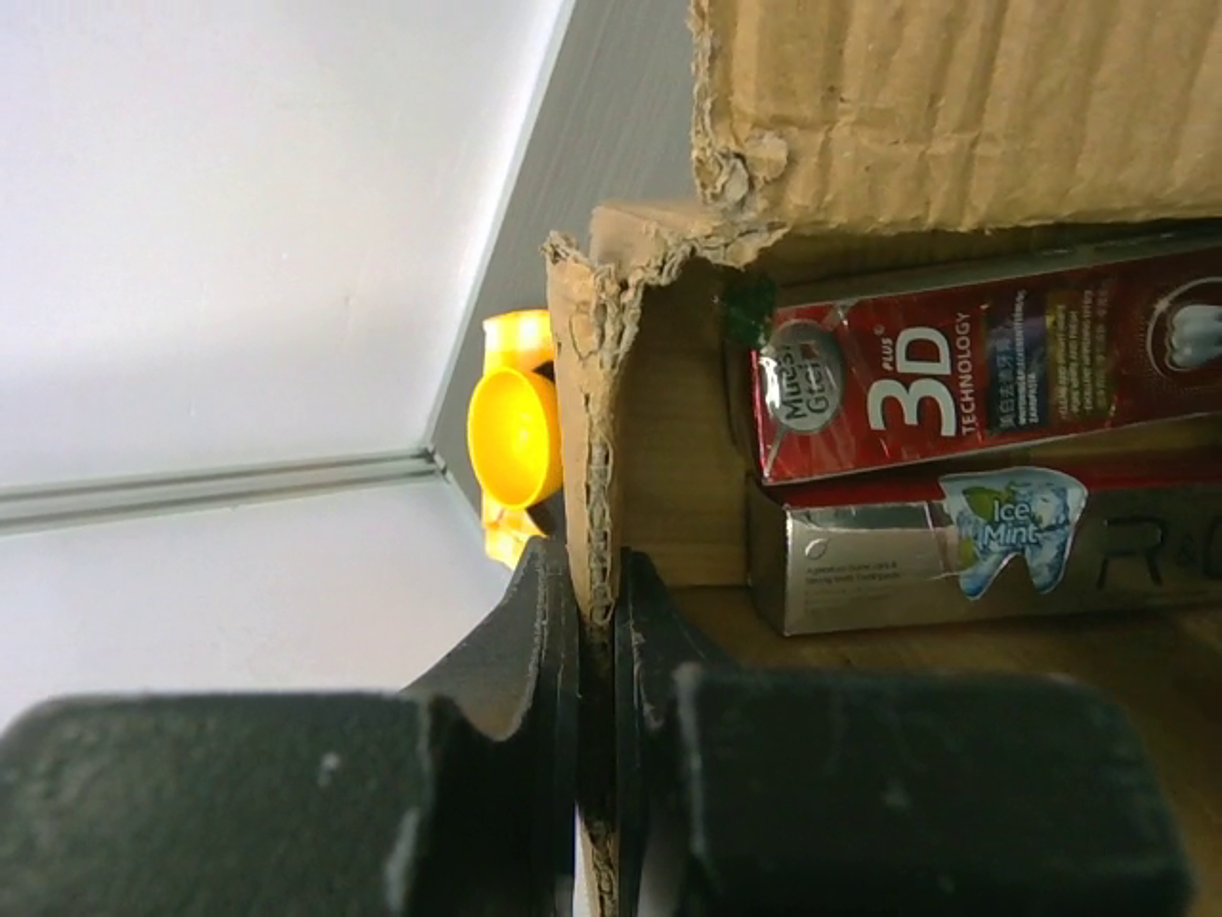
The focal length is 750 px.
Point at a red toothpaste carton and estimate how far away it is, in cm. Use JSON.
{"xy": [927, 363], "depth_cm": 22.4}
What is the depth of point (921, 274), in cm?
22.8
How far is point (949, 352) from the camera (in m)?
0.224
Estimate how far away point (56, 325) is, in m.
0.558
